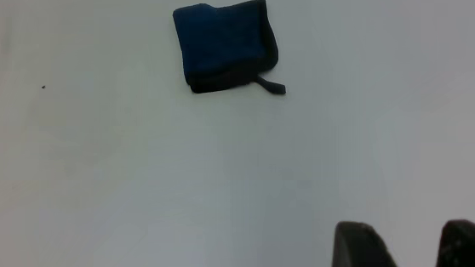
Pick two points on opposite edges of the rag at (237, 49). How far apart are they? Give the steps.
Actual span ~ 10.6 cm
Opposite edges: (183, 60), (275, 42)
Apparent span = sqrt((275 - 183)**2 + (60 - 42)**2) = 94 px
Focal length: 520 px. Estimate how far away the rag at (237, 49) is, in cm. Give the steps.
Distance = focal length * actual span / apparent span = 520 * 10.6 / 94 = 58.6 cm
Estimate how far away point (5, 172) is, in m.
0.530
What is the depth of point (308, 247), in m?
0.471
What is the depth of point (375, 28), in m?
0.598
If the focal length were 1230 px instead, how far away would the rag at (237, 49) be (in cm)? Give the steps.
Distance = focal length * actual span / apparent span = 1230 * 10.6 / 94 = 138.7 cm
